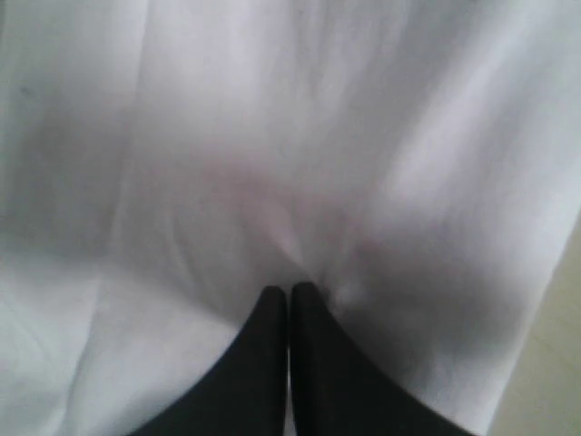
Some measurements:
The range from the camera to the spot at pixel column 389, row 350 is 4.6in.
In this image, the depth of the spot at pixel column 103, row 218 is roughly 5.6in.
The distance from the spot at pixel column 103, row 218 to the spot at pixel column 178, row 189 is 1.1in.
The distance from the camera to the spot at pixel column 316, row 131 is 4.7in.
The camera is separated from the spot at pixel column 161, row 119 by 5.2in.
